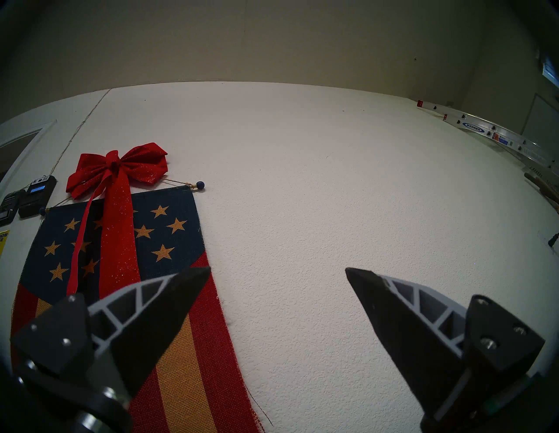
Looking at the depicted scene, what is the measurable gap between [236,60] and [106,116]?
105.4 centimetres

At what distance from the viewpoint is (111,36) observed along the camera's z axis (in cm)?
97.4

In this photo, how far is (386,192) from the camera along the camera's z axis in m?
0.595

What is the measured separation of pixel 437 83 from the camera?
235.7cm

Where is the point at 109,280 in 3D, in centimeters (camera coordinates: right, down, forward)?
(-24.3, 9.5, 27.1)

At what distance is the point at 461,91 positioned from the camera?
2.654 m

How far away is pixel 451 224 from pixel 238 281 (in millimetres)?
572

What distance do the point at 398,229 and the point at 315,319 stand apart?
313 mm

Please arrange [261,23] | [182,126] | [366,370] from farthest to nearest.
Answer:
[261,23] → [182,126] → [366,370]

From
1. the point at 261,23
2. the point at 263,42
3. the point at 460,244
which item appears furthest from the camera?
the point at 263,42

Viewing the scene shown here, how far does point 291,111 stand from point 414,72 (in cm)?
214.1

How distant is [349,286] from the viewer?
0.347 meters

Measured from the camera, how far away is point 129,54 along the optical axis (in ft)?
3.635

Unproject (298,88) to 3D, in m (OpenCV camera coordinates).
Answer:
(0.160, -1.013, 1.622)

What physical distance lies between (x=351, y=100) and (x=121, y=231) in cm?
174.5

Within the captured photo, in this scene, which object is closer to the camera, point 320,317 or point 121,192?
point 320,317

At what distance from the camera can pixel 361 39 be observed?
166.2 centimetres

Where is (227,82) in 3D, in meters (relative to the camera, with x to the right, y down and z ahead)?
(-0.377, -0.988, 1.490)

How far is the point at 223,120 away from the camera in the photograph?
864mm

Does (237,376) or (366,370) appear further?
(366,370)

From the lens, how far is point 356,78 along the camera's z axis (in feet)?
6.321

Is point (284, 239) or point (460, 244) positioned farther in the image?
point (460, 244)

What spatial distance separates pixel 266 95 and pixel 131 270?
1.321 m
